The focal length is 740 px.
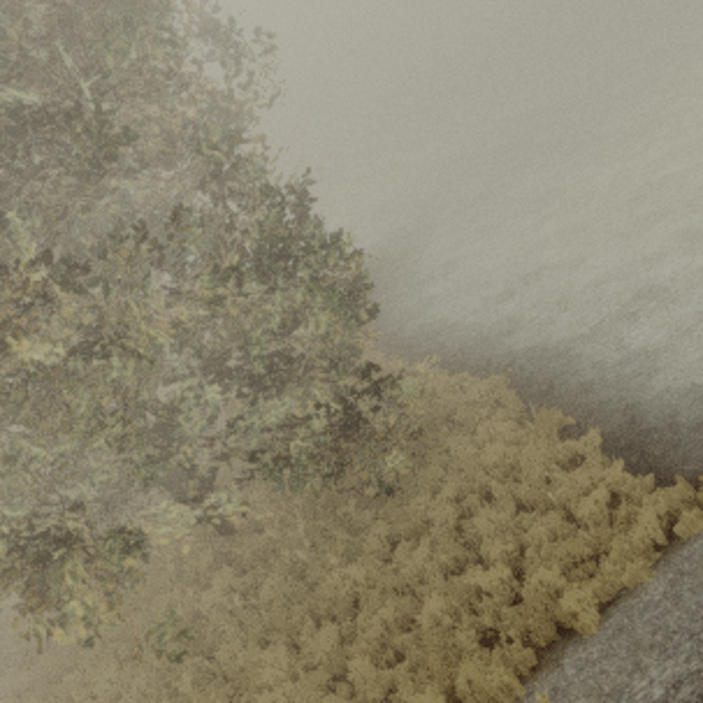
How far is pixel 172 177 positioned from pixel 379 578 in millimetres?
7641

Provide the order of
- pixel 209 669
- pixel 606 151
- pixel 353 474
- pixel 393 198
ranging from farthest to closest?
1. pixel 393 198
2. pixel 606 151
3. pixel 353 474
4. pixel 209 669

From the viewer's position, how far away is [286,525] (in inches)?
599

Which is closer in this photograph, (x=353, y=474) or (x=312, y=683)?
(x=312, y=683)

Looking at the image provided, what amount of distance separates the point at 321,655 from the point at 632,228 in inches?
572

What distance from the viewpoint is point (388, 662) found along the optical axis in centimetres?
1093

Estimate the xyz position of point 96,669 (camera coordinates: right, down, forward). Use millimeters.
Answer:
(-4539, 5664, 13932)

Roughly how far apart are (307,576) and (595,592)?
5444mm

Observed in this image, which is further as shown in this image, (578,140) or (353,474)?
(578,140)

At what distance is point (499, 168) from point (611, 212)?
12602 millimetres

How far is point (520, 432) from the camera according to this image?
13.7 metres

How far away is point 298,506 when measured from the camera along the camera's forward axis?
15.4m

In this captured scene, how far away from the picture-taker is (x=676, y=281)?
16234 millimetres

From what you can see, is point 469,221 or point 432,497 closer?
point 432,497

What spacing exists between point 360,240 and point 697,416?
25.6 meters

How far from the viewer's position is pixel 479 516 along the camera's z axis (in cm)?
1264

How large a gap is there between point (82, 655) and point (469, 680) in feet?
29.2

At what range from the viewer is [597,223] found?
2184 centimetres

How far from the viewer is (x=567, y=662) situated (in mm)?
8688

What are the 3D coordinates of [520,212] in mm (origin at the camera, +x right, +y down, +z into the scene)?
(6256, -5146, 26607)

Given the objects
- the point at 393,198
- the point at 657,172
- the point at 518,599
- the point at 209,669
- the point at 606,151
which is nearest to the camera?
the point at 518,599

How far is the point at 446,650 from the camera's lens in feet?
32.9
